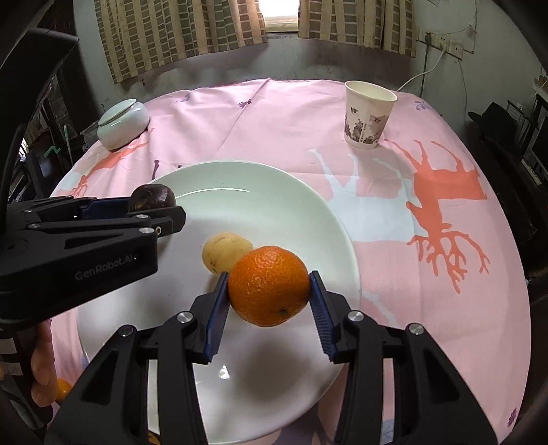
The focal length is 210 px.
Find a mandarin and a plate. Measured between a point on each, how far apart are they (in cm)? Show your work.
Mandarin: at (269, 284), depth ≈ 9.9 cm
Plate: at (267, 376), depth ≈ 11.8 cm
Gap across the image ≈ 7.6 cm
Depth gap = 11.8 − 9.9 = 1.9 cm
Total distance = √(gap across the image² + depth gap²) = √(7.6² + 1.9²) = 7.8 cm
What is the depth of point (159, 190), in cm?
14.3
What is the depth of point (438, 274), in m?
0.142
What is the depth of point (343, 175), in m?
0.231
